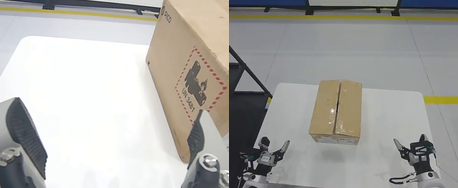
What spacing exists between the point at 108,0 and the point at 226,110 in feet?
7.89

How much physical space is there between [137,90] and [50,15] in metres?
2.03

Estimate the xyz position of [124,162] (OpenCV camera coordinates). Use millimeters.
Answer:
(17, 110, 277)

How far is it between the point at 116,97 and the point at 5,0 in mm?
2436

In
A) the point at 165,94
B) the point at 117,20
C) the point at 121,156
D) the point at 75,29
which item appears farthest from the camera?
the point at 117,20

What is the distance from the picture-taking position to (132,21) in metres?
2.27

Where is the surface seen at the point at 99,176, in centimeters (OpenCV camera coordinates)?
(-2.2, 12.3, 25.5)

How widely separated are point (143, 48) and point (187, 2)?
213 millimetres

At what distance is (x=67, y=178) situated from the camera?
0.25 metres

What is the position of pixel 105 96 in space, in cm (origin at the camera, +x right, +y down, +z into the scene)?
(-1.9, 0.4, 37.6)

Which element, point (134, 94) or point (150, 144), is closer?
point (150, 144)

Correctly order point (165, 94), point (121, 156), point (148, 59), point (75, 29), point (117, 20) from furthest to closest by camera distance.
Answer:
point (117, 20)
point (75, 29)
point (148, 59)
point (165, 94)
point (121, 156)

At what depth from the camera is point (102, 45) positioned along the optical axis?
1.713 ft

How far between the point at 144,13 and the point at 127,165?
2.58 meters

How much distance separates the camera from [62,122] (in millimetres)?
312

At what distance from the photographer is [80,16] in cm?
213.9

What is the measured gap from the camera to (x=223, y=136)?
0.23 metres

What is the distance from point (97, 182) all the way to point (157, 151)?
0.372 ft

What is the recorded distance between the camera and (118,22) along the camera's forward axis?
2.19 metres

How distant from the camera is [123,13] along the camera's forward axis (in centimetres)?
238.4

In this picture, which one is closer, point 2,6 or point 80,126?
point 80,126

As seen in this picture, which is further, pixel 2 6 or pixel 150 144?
pixel 2 6

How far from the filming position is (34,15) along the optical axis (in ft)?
6.49
